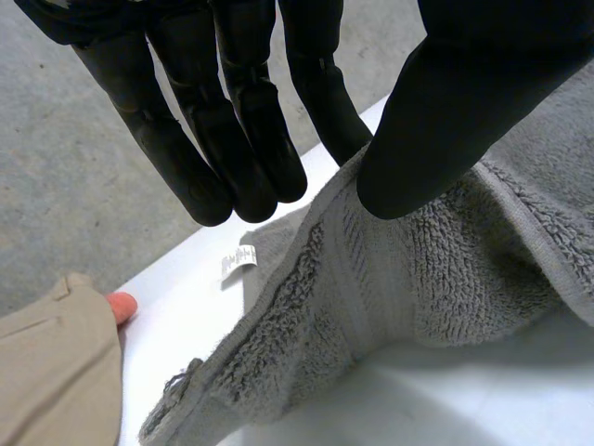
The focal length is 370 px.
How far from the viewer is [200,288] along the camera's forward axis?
46.2cm

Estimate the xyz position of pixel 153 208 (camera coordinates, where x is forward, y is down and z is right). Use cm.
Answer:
(60.3, -2.9, -23.9)

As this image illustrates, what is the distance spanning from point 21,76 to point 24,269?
26.6 centimetres

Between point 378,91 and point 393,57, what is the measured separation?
8.7 cm

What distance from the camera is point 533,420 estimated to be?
177 mm

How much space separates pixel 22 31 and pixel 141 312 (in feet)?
1.30

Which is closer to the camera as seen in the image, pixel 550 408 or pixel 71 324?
pixel 550 408

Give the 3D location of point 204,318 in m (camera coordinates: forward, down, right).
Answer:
(0.405, 0.103, -0.104)

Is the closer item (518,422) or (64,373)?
(518,422)

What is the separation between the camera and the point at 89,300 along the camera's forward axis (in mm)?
468

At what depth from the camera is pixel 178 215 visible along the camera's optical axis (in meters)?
0.63

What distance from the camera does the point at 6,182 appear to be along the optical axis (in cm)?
49.1

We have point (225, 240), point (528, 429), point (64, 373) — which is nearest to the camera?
point (528, 429)

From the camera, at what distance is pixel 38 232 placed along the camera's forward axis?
0.52 meters

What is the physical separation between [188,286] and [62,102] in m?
0.32

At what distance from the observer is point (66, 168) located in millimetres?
524

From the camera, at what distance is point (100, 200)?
557mm
